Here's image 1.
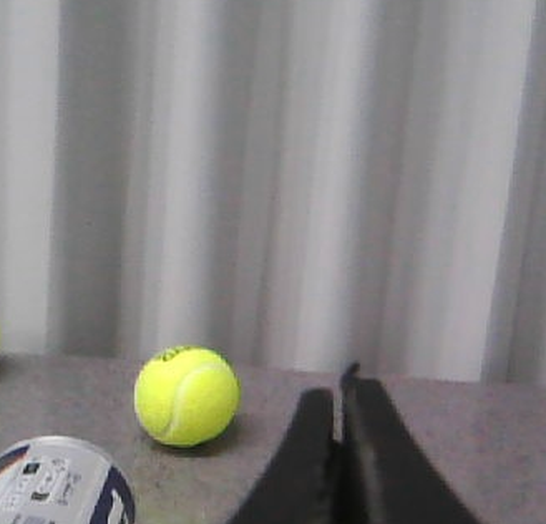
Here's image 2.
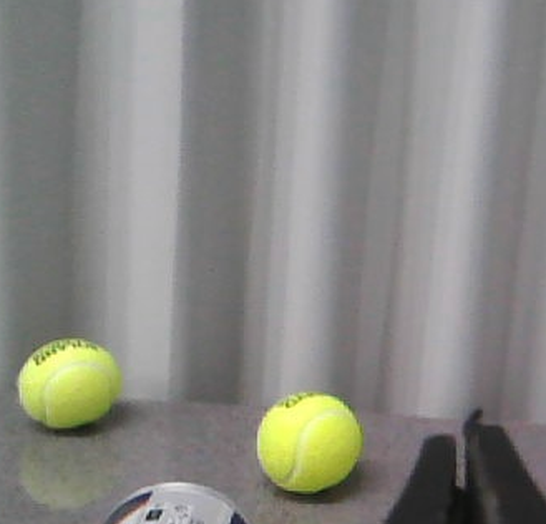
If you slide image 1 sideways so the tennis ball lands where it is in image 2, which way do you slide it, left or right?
right
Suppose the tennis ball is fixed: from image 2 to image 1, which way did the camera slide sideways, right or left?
right
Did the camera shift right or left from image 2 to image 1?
right
